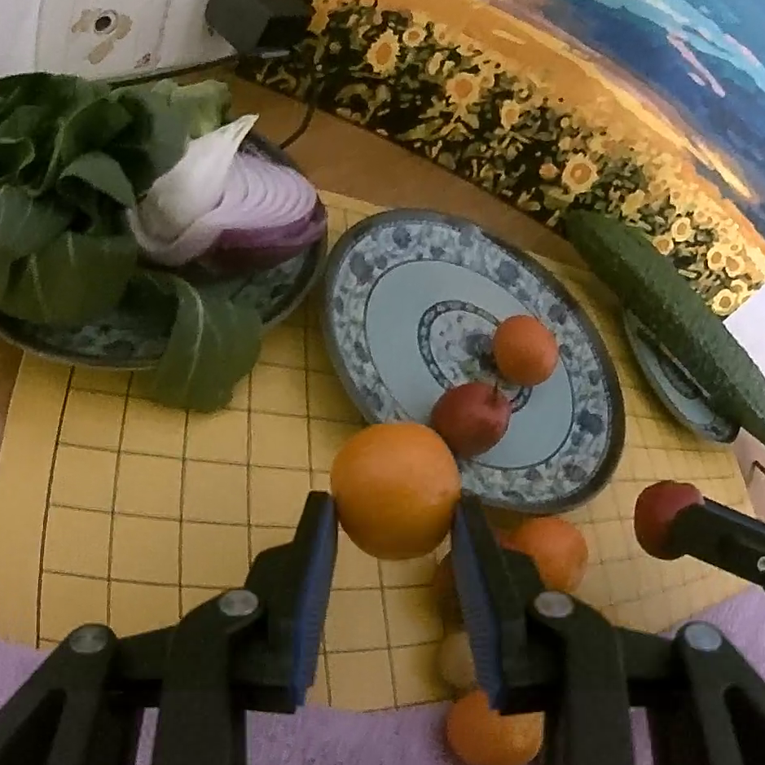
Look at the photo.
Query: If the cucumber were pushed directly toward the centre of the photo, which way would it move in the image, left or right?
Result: Left.
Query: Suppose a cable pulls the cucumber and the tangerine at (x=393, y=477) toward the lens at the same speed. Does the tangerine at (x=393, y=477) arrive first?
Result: Yes.
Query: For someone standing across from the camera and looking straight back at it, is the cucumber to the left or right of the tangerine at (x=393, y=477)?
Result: Left.
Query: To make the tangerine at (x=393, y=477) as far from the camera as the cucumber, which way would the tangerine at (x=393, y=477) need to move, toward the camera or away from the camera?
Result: Away from the camera.
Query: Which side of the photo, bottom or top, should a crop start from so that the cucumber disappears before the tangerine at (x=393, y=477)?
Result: Top.
